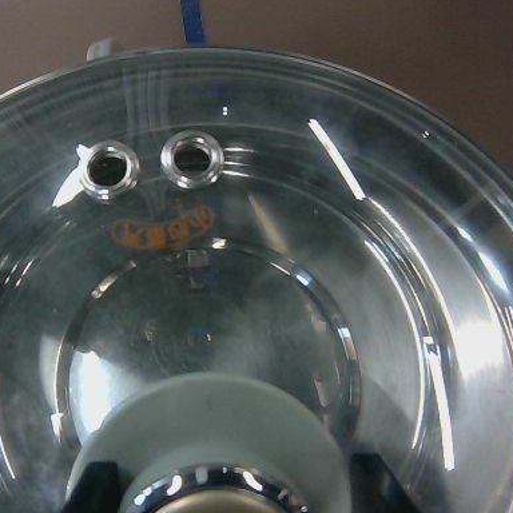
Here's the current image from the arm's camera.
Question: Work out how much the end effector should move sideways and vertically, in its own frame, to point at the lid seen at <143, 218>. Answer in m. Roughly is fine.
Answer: Left by 0.03m, then up by 0.07m

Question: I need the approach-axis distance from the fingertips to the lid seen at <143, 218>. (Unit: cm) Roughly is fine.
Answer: 8cm

